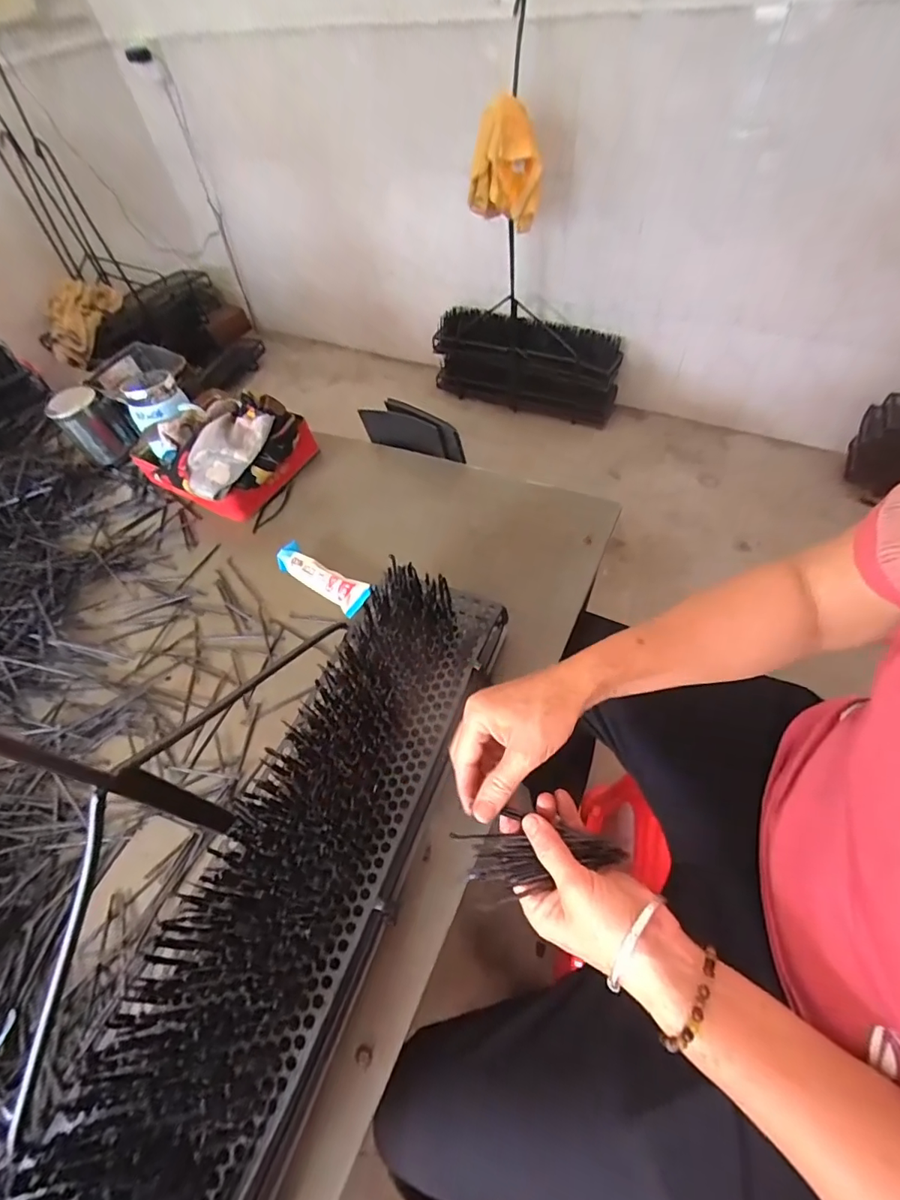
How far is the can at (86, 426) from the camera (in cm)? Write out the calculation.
Endpoints: (60, 391), (128, 459)
Physical size: about 16.9 cm
Size in the image = sqrt((128 - 60)^2 + (459 - 391)^2) = 96 px
Focal length: about 490 px
Depth = focal length * physical size / size in the image = 490 * 16.9 / 96 = 86.3 cm
